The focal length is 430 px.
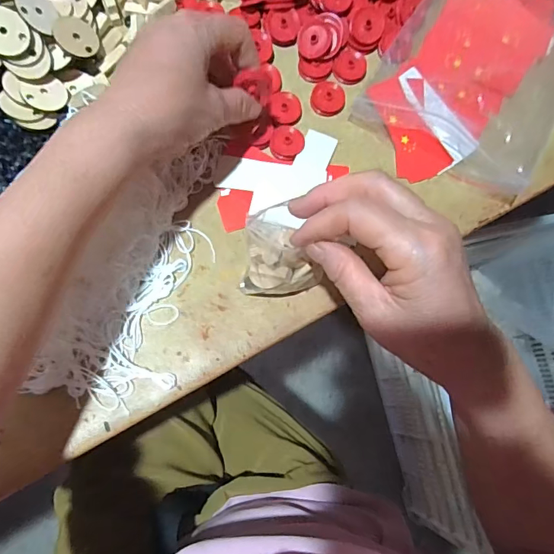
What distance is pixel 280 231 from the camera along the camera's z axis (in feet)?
0.978

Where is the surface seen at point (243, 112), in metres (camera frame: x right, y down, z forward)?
(-0.026, -0.117, 0.334)

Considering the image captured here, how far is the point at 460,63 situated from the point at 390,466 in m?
0.934

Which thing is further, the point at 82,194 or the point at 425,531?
the point at 425,531

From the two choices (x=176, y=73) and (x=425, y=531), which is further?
(x=425, y=531)

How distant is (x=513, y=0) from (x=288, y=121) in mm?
222

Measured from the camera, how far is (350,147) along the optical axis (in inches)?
15.65

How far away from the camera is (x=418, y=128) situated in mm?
400

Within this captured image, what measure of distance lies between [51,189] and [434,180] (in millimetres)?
304

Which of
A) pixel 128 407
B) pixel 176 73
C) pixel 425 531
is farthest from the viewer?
pixel 425 531

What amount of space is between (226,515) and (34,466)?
201 mm

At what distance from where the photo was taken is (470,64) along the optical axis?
1.401ft

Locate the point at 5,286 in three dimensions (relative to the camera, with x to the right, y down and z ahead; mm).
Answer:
(-133, 5, 203)

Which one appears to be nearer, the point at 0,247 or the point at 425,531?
the point at 0,247

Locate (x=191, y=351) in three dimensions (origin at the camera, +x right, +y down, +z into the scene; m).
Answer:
(-0.067, 0.058, 0.327)

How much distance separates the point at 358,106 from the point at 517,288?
943 millimetres

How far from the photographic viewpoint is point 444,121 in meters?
0.411

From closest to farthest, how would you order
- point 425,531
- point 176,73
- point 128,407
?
1. point 176,73
2. point 128,407
3. point 425,531

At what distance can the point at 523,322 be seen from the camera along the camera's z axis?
106.4 centimetres

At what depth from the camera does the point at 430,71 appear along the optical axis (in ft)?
1.392

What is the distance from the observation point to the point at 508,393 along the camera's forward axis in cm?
25.4

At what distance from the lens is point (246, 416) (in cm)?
50.3

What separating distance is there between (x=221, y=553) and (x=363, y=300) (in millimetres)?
238
